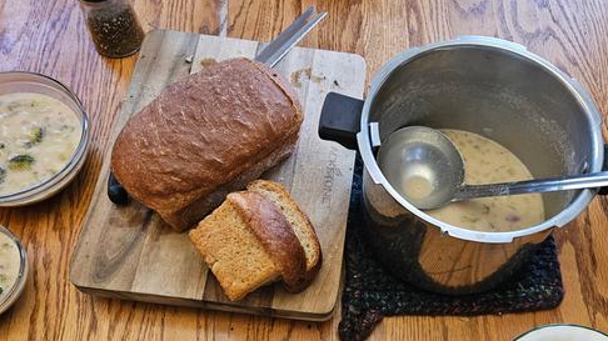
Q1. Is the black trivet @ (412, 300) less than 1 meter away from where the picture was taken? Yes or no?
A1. Yes

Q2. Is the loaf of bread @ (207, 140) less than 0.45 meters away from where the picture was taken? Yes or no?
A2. No

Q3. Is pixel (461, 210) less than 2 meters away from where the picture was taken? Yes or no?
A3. Yes

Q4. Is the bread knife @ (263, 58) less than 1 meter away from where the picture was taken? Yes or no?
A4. Yes

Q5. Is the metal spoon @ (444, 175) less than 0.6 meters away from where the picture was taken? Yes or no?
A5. No

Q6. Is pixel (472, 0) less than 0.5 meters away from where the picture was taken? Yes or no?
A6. No

